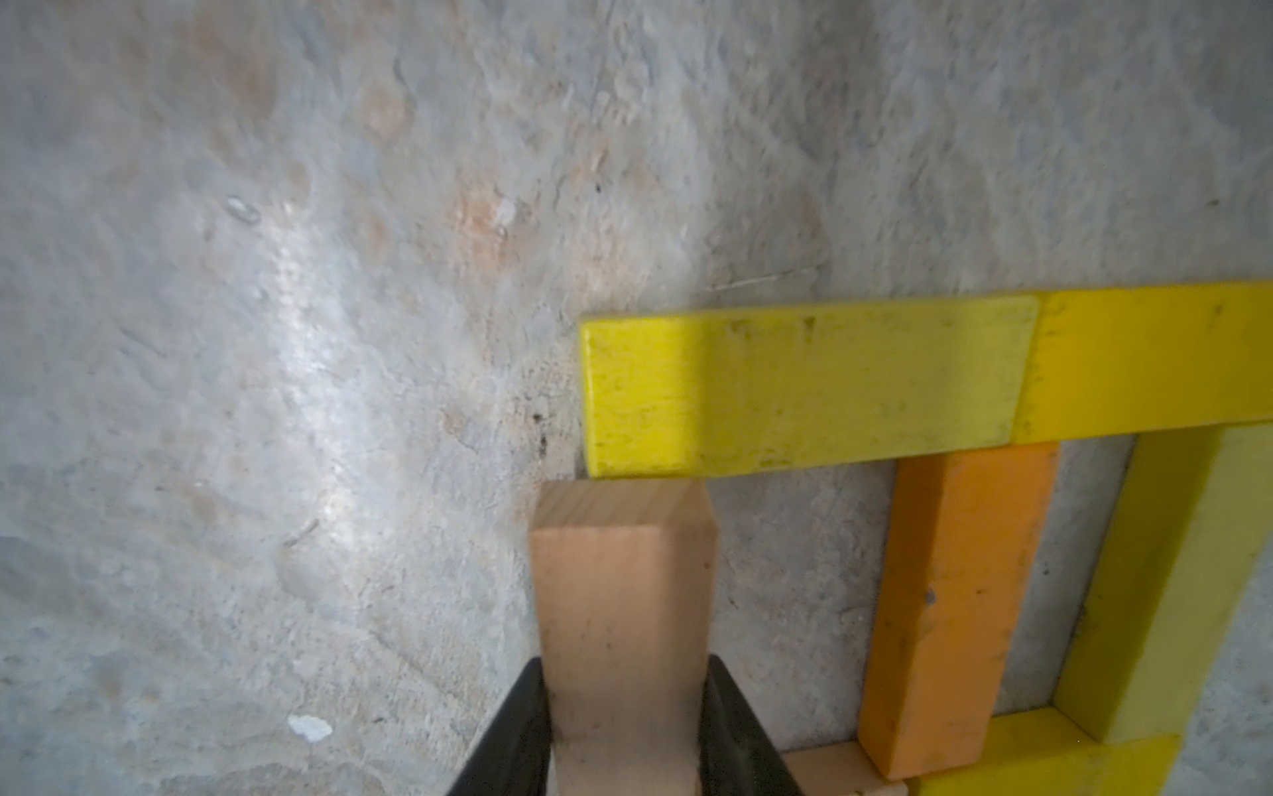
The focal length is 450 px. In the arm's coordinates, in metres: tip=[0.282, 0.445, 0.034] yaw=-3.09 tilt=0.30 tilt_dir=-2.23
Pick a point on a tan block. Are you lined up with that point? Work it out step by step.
Tan block: at (620, 592)
Going straight down, the gripper lands at: (619, 676)
Offset right in the image ~ -0.003 m
Offset up in the image ~ 0.027 m
Image right, in the arm's axes = (cos(yaw), sin(yaw)) = (cos(-3.09), sin(-3.09)) = (-0.999, -0.052)
Image up, in the arm's axes = (-sin(yaw), cos(yaw)) = (0.052, -0.999)
Move = offset right * image right + offset up * image up = -0.003 * (-0.999, -0.052) + 0.027 * (0.052, -0.999) = (0.004, -0.027) m
New position = tip + move = (0.282, 0.445) + (0.004, -0.027) = (0.286, 0.418) m
Length of the move = sqrt(0.004**2 + (-0.027)**2) = 0.027 m
Lined up (within 0.02 m)? 0.027 >= 0.02, so no
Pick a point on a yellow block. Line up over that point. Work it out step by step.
Yellow block: at (799, 385)
Going straight down, the gripper lands at: (619, 676)
Offset right in the image ~ 0.034 m
Offset up in the image ~ 0.058 m
Image right, in the arm's axes = (cos(yaw), sin(yaw)) = (cos(-3.09), sin(-3.09)) = (-0.999, -0.052)
Image up, in the arm's axes = (-sin(yaw), cos(yaw)) = (0.052, -0.999)
Move = offset right * image right + offset up * image up = 0.034 * (-0.999, -0.052) + 0.058 * (0.052, -0.999) = (-0.031, -0.060) m
New position = tip + move = (0.282, 0.445) + (-0.031, -0.060) = (0.251, 0.385) m
Length of the move = sqrt((-0.031)**2 + (-0.060)**2) = 0.068 m
Lined up before the move (within 0.02 m)? 0.068 >= 0.02, so no
